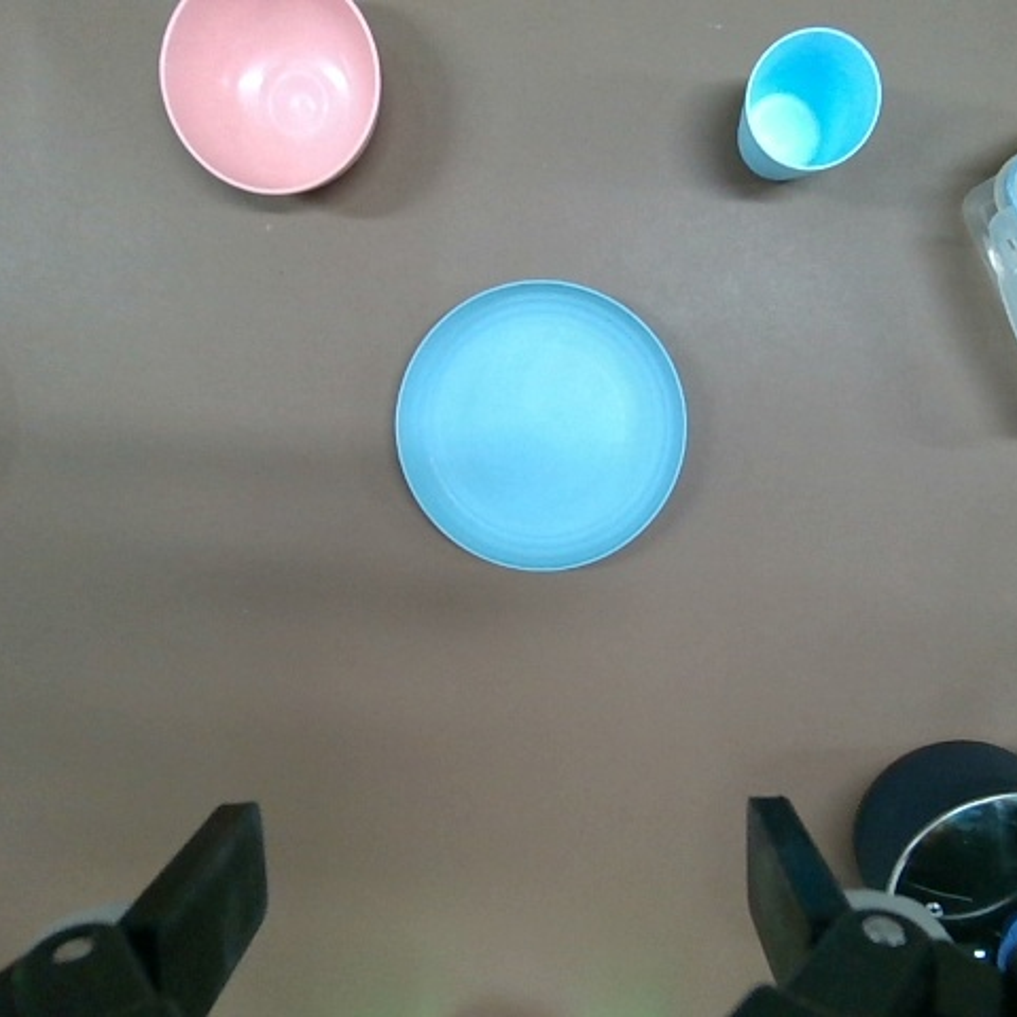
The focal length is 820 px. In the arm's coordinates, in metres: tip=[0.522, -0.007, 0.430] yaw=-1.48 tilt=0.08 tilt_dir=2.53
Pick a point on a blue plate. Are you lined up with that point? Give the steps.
Blue plate: pixel (541, 403)
Spot straight below the gripper: (572, 488)
Gap right in the picture ≈ -0.022 m
Gap up in the picture ≈ 0.060 m
Picture right, in the arm's axes = (cos(yaw), sin(yaw)) = (cos(-1.48), sin(-1.48)) = (0.091, -0.996)
Picture up, in the arm's axes = (-sin(yaw), cos(yaw)) = (0.996, 0.091)
Move = gap right · picture right + gap up · picture up = -0.022 · (0.091, -0.996) + 0.060 · (0.996, 0.091) = (0.058, 0.027) m
Target = tip + move = (0.522, -0.007) + (0.058, 0.027) = (0.580, 0.020) m
Length of the move = √(0.058² + 0.027²) = 0.064 m
Lined up (within 0.02 m)? 0.064 ≥ 0.02, so no
